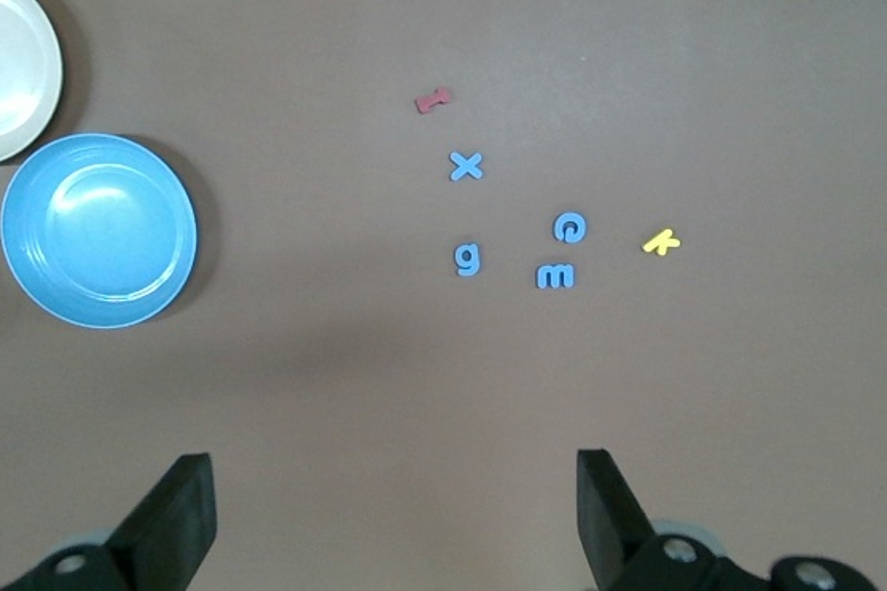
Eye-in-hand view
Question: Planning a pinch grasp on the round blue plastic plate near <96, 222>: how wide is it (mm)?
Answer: approximately 191 millimeters

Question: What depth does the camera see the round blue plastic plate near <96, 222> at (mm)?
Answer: approximately 628 millimeters

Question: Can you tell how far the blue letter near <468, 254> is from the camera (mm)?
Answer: approximately 637 millimeters

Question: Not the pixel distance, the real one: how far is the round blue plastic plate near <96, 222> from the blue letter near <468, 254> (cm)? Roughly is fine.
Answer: approximately 38 centimeters

